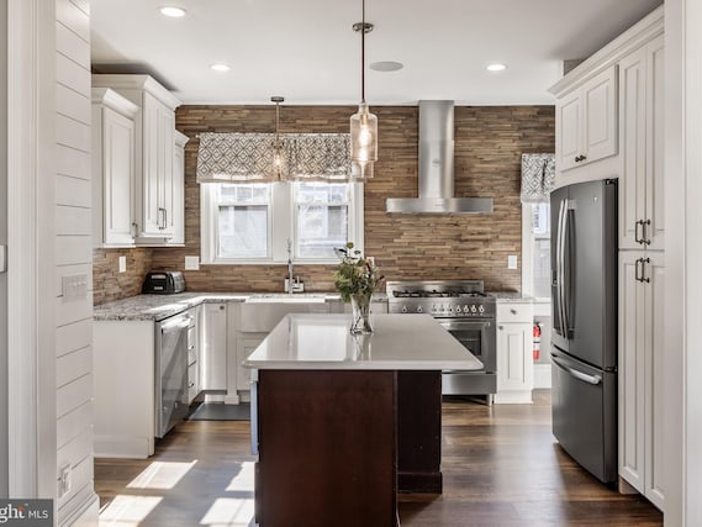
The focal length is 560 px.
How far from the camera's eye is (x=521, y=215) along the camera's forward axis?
205 inches

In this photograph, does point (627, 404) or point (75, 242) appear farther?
point (627, 404)

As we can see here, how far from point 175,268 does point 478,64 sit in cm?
318

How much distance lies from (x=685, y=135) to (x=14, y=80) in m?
2.23

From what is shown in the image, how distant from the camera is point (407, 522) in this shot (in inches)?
105

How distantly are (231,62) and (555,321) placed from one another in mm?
2857

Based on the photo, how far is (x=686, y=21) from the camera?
1773 millimetres

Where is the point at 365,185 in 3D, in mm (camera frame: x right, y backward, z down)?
(140, -5236, -727)

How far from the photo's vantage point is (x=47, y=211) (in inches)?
77.9

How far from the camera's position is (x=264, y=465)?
2.30 meters

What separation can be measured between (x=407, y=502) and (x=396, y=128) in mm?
3399

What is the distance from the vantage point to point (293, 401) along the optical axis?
2279mm

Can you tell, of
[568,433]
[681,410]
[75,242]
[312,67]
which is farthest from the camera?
[312,67]

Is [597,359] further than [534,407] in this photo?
No

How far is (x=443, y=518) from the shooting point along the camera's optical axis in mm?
2710

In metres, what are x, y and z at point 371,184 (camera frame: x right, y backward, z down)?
(0.20, -5.23, -0.74)

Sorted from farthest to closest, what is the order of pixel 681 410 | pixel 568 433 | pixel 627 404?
pixel 568 433 → pixel 627 404 → pixel 681 410

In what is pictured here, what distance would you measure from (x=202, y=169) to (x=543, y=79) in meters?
3.00

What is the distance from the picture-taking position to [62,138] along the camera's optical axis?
7.46 ft

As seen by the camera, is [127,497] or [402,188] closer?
[127,497]

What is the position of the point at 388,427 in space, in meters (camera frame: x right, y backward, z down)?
(0.15, -2.28, 0.67)

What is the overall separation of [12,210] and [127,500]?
5.69ft

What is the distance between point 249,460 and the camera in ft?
11.3
